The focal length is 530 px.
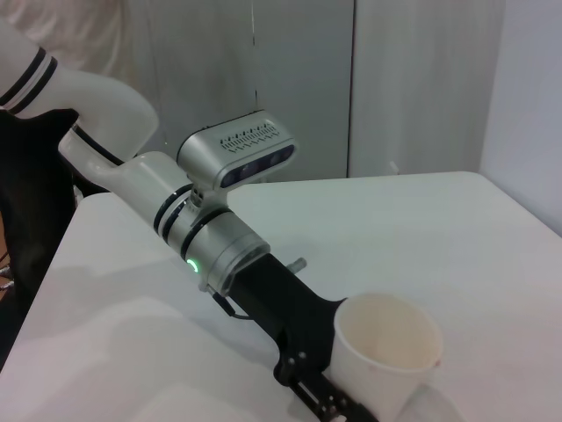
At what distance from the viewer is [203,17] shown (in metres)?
1.477

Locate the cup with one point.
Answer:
(386, 352)

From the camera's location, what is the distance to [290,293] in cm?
39.9

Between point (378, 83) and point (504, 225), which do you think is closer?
point (504, 225)

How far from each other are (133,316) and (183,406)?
0.132 metres

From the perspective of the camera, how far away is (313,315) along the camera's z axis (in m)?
0.388

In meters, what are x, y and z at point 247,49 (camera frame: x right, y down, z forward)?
(-0.114, -0.467, 1.534)

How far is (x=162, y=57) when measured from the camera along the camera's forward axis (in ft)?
5.069

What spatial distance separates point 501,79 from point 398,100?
1.571 ft

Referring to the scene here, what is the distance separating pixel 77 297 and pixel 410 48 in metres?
0.890

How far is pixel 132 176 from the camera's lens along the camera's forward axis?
0.432 m

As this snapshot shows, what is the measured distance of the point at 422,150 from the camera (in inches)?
44.72

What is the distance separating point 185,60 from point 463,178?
991 millimetres

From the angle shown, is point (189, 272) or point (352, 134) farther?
point (352, 134)

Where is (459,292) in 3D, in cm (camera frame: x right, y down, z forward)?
(18.3, 8.5, 56.6)

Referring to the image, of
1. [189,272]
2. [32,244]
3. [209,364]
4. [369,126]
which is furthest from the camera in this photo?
[369,126]

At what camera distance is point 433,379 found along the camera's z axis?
454 millimetres

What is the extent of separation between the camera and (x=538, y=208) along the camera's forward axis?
2.380ft
